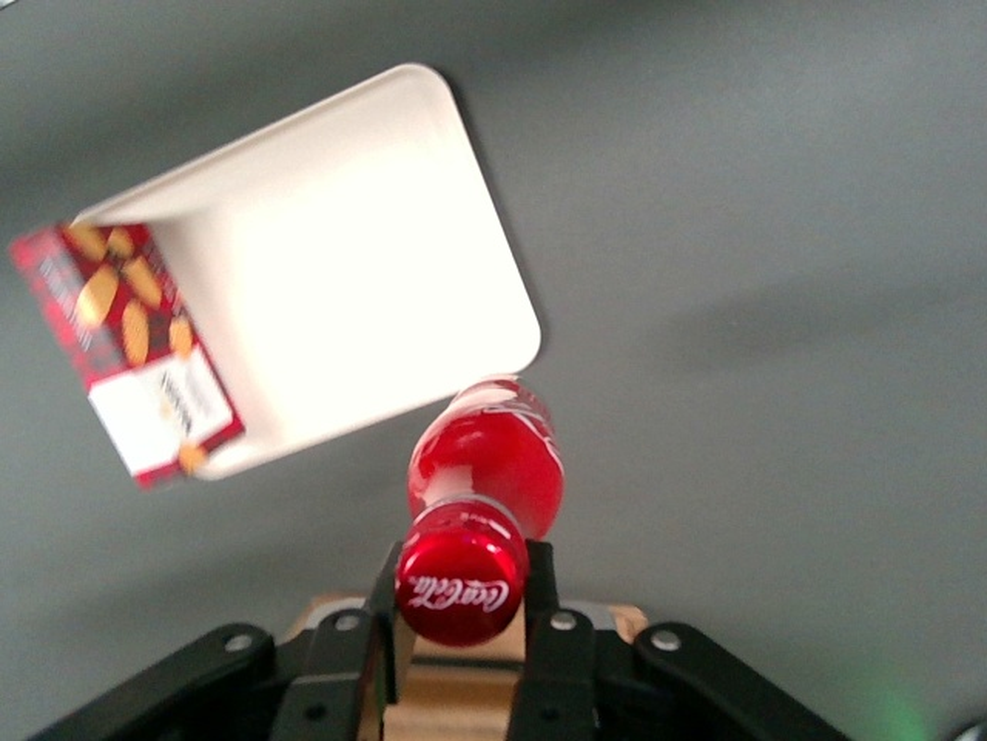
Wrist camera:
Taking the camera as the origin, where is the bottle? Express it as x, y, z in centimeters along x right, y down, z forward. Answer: (-0.4, 2.8, 17.0)
